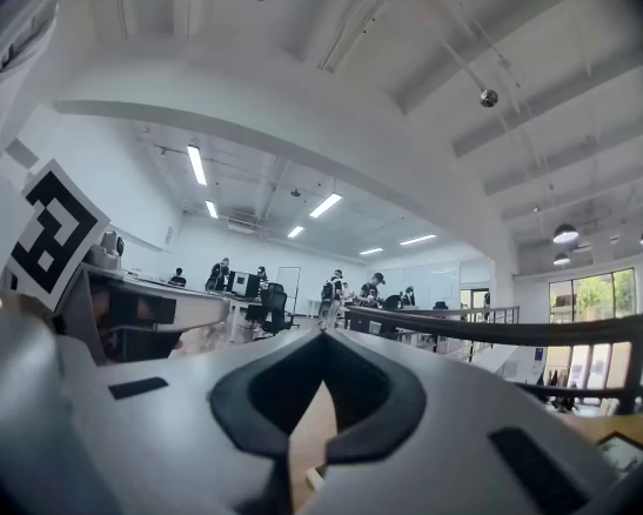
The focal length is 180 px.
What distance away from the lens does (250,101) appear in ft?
3.441

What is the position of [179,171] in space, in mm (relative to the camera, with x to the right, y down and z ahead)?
(-3383, -1969, 3233)

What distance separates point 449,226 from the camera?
2.167 metres

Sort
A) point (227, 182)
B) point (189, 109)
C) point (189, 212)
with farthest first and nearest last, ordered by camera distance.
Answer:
1. point (189, 212)
2. point (227, 182)
3. point (189, 109)

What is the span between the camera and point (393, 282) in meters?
5.611

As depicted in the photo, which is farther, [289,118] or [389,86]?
[389,86]

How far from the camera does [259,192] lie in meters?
4.177

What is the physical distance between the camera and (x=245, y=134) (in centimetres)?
109.6

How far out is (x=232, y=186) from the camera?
12.939 feet

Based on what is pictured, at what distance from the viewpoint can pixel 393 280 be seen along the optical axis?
5.618 meters

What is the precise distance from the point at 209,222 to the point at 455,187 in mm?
6131

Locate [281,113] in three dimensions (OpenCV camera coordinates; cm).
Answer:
(-33.0, -116.0, 115.5)

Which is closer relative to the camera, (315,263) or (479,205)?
(479,205)

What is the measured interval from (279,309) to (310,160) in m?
2.249

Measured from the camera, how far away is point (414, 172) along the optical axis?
70.78 inches

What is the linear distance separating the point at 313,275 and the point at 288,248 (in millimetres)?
1211

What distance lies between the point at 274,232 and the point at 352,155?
4309 mm

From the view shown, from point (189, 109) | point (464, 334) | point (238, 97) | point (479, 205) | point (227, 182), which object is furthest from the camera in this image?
point (227, 182)

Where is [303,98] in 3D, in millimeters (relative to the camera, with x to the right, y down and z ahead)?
(-166, -1450, 1255)

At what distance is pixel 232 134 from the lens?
1.090 m

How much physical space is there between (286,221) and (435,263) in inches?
188.10

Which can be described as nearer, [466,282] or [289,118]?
[289,118]

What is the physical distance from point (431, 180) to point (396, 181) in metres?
0.776
